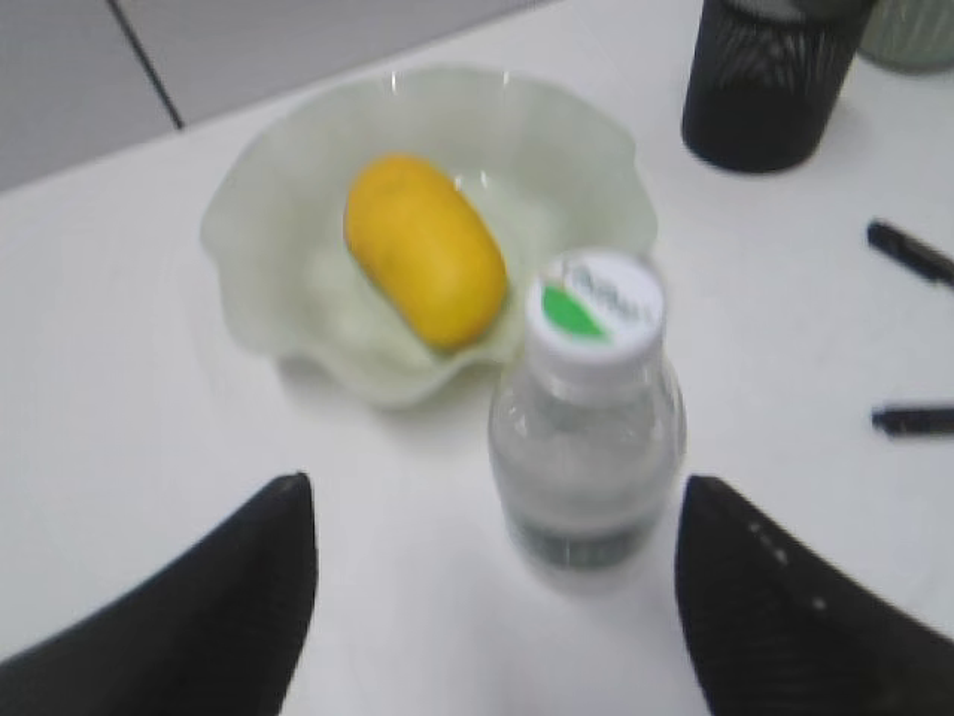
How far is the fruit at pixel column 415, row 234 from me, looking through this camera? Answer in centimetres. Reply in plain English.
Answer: The camera sees the fruit at pixel column 415, row 234 at a depth of 33.5 centimetres.
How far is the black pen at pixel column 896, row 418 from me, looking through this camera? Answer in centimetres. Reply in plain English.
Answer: The camera sees the black pen at pixel column 896, row 418 at a depth of 31.4 centimetres.
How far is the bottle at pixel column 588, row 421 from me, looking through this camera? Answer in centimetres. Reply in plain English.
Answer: The camera sees the bottle at pixel column 588, row 421 at a depth of 18.3 centimetres.
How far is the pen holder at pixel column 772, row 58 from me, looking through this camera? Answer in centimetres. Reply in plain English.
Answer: The camera sees the pen holder at pixel column 772, row 58 at a depth of 35.1 centimetres.
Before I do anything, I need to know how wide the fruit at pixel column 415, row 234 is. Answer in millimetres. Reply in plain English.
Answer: The true width of the fruit at pixel column 415, row 234 is 57 millimetres.
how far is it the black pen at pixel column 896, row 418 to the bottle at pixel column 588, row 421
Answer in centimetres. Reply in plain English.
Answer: The distance from the black pen at pixel column 896, row 418 to the bottle at pixel column 588, row 421 is 20.0 centimetres.
